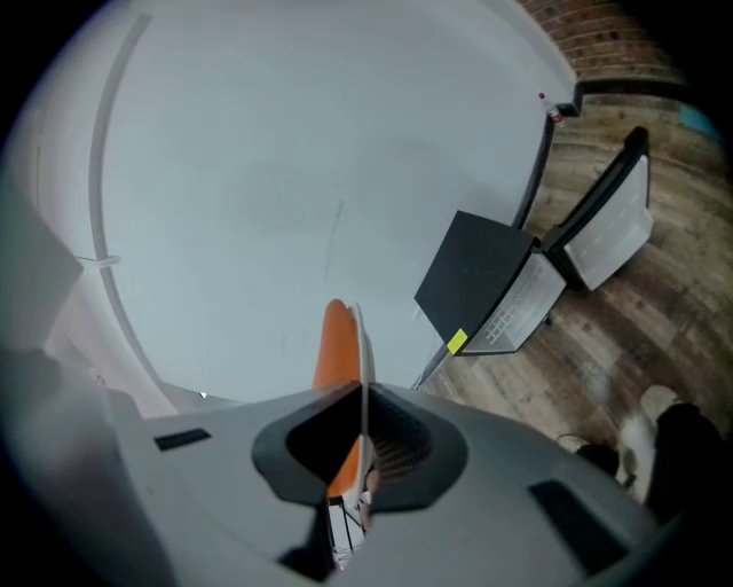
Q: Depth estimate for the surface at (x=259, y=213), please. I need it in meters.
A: 0.492 m
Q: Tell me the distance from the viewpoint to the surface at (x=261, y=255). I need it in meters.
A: 0.564 m
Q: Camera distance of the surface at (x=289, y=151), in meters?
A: 0.416 m
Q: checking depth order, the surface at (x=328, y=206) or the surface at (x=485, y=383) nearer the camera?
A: the surface at (x=328, y=206)
